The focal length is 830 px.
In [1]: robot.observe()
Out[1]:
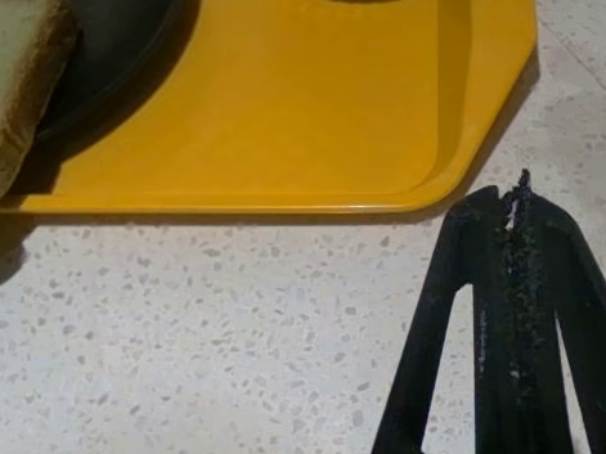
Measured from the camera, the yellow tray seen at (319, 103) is three hundred nineteen millimetres away.
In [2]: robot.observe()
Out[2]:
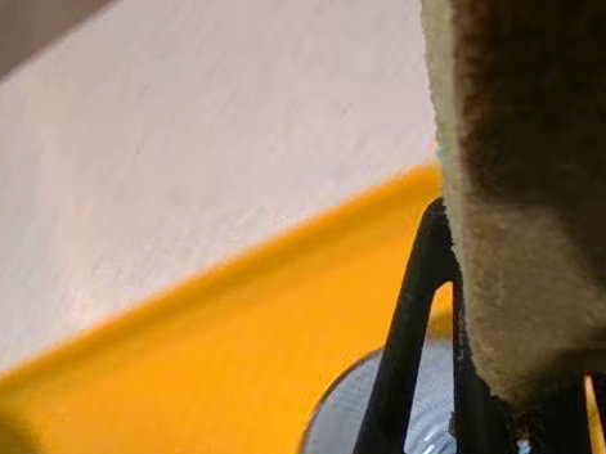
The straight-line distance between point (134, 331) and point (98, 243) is fifty-eight millimetres.
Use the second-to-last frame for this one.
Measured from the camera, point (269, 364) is two hundred sixty-five millimetres away.
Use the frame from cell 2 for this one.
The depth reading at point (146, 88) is four hundred seventy-nine millimetres.
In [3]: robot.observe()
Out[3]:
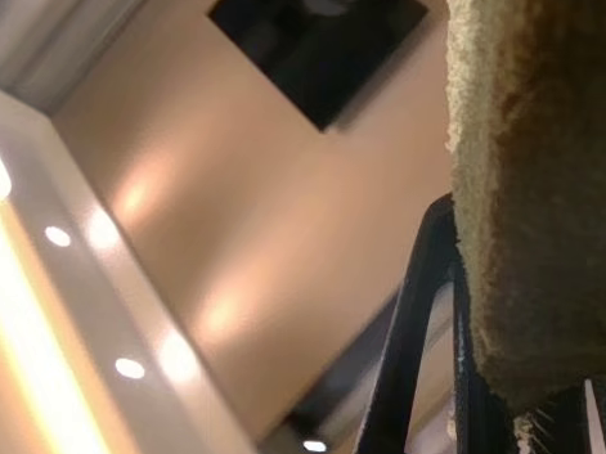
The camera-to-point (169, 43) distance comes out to four thousand five hundred forty-six millimetres.
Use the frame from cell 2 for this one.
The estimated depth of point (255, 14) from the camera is four hundred fifty millimetres.
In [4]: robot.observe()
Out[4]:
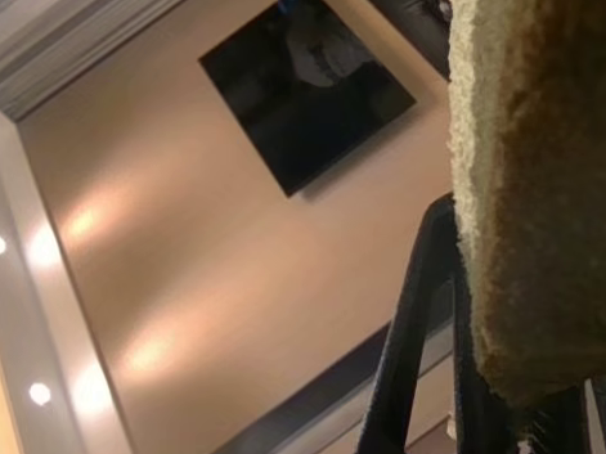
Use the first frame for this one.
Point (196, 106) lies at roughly three hundred twenty-seven millimetres from the camera.
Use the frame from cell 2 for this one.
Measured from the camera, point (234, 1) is four hundred fifty-nine millimetres away.
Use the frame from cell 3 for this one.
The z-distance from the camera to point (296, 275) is three thousand six hundred thirteen millimetres.
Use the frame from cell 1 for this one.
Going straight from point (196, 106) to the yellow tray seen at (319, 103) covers forty-seven millimetres.
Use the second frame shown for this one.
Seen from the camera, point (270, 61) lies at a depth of four hundred thirty-nine millimetres.
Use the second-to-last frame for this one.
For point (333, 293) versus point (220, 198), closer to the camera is point (333, 293).
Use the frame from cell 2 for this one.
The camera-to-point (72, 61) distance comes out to five hundred ten millimetres.
